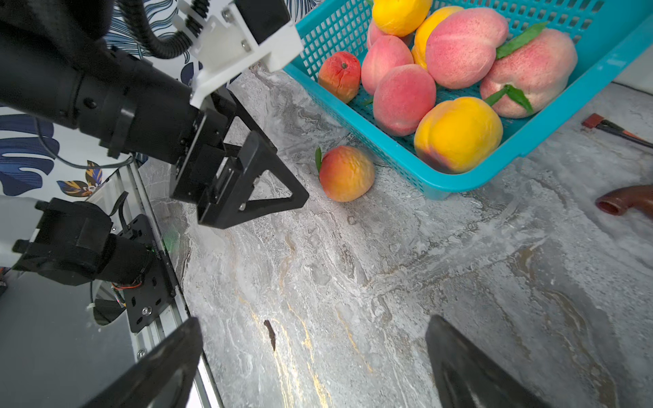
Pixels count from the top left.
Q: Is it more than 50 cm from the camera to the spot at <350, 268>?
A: No
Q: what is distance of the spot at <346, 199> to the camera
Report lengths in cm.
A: 28.7 cm
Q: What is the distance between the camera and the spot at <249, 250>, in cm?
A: 33.6 cm
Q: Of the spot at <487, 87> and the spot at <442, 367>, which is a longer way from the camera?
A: The spot at <487, 87>
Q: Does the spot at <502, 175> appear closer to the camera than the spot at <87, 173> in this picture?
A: Yes
